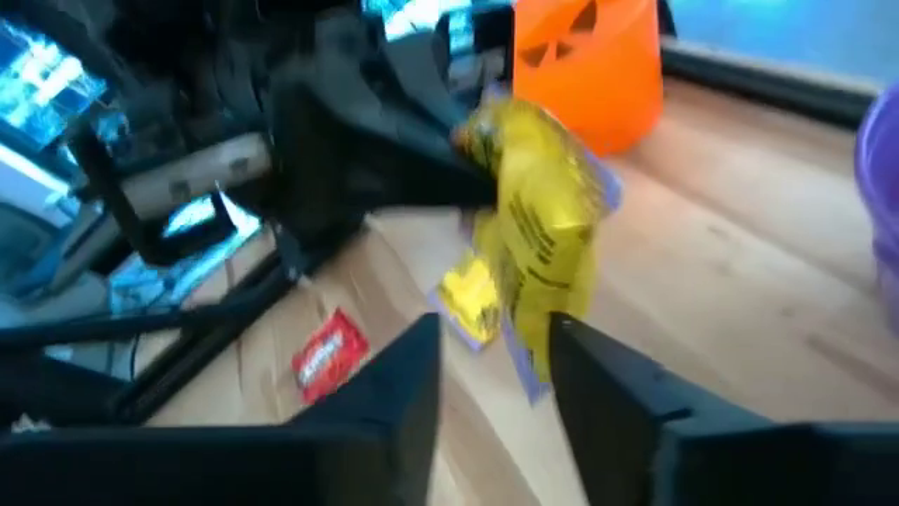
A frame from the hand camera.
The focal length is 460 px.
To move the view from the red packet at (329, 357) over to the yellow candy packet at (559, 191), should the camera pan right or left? Right.
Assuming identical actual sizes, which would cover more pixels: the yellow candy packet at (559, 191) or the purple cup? The yellow candy packet.
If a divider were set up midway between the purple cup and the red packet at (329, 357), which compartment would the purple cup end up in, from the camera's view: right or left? Right.
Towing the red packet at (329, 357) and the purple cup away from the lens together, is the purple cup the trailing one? Yes.
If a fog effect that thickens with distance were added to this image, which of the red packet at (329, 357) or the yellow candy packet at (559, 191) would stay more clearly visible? The yellow candy packet.
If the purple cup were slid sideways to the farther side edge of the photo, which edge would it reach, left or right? Left.
